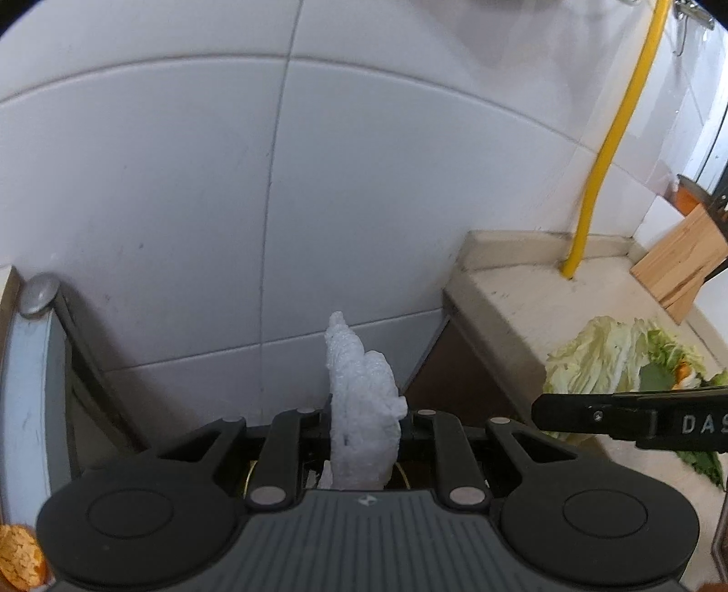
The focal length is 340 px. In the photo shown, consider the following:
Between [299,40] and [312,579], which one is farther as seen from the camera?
[299,40]

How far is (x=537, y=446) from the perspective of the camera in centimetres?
7.9

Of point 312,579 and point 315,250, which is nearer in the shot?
point 312,579

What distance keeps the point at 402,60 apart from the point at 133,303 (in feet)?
0.85

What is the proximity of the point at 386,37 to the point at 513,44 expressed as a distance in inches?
4.51

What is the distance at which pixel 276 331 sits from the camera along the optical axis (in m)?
0.32

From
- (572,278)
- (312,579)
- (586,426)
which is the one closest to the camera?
(312,579)

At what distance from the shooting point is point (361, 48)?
16.0cm

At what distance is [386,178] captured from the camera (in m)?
0.24

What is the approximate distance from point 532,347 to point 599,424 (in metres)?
0.17

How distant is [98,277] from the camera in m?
0.18

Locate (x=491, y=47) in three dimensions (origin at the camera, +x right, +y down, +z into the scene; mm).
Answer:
(94, -201, 183)

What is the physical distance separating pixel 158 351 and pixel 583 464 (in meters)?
0.31

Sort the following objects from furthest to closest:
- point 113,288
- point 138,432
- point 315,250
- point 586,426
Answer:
point 138,432 > point 315,250 > point 113,288 > point 586,426

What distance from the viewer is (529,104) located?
0.779 feet

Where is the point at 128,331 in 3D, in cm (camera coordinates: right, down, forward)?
(-19.7, 1.4, 23.0)

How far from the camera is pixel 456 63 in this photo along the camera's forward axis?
0.616ft

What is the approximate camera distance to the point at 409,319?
1.327 feet

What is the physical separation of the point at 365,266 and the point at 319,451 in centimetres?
22.8

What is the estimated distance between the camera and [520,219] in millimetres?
359

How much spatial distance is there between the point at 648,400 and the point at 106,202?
30.3 centimetres

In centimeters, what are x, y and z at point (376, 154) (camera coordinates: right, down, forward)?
(0.7, -11.5, 22.5)

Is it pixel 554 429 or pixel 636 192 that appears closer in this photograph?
pixel 554 429
